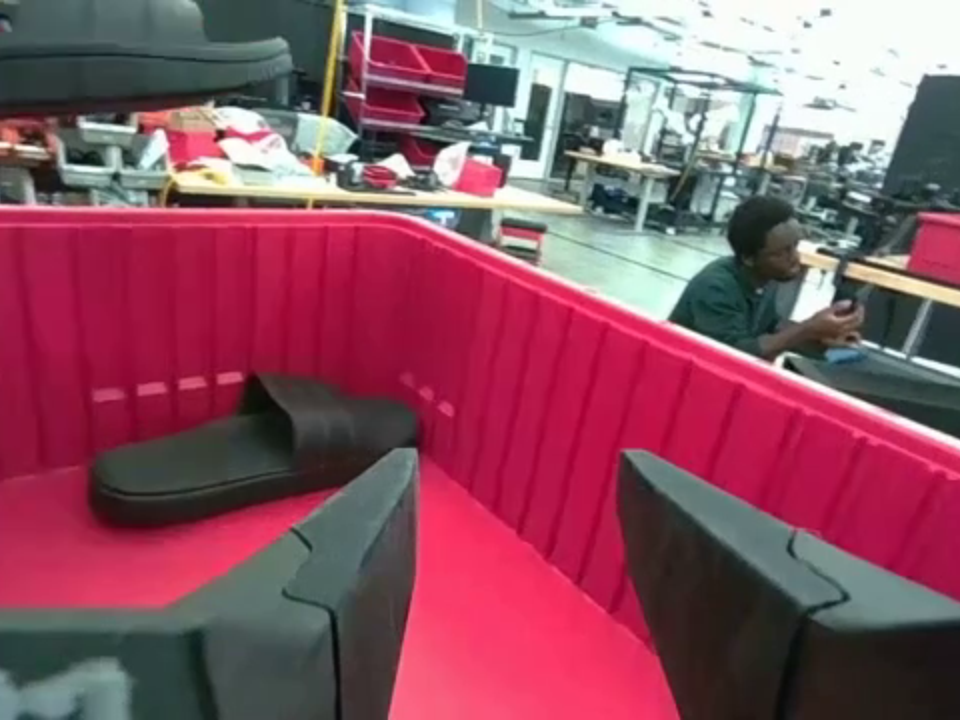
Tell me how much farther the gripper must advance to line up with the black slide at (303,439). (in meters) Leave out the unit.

0.358

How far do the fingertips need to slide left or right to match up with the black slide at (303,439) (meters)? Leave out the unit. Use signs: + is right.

-0.131

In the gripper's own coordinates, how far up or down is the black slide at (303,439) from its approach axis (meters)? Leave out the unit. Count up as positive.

-0.179

